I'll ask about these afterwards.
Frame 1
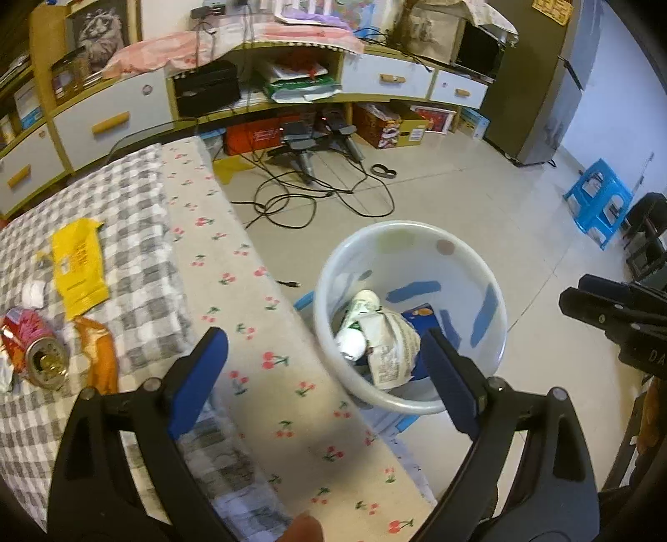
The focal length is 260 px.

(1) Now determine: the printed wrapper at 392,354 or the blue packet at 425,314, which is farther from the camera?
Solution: the blue packet
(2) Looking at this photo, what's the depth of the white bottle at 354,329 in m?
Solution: 0.270 m
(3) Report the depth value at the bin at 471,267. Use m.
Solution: 0.237 m
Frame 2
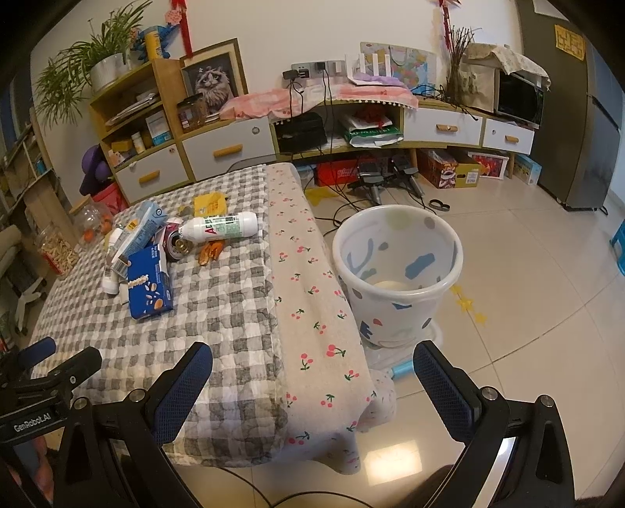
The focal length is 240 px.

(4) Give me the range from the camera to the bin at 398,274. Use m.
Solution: 0.462 m
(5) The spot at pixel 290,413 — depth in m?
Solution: 0.177 m
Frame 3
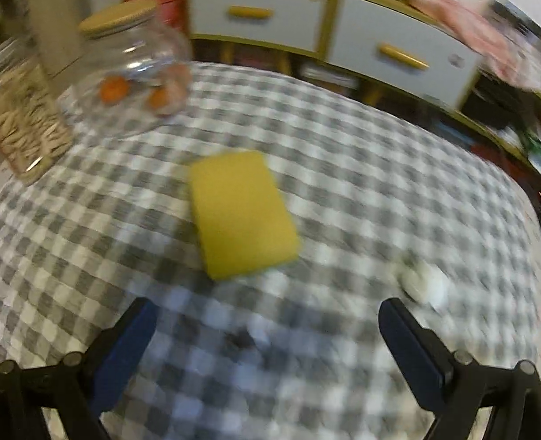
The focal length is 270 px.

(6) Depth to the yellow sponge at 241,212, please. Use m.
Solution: 0.171 m
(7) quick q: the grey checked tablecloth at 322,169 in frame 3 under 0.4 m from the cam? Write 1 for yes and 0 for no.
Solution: 1
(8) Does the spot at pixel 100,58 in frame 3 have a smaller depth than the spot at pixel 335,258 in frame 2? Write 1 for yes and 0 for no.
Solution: 1
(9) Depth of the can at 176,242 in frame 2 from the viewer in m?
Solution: 0.323 m
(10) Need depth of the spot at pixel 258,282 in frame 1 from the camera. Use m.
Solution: 0.194 m
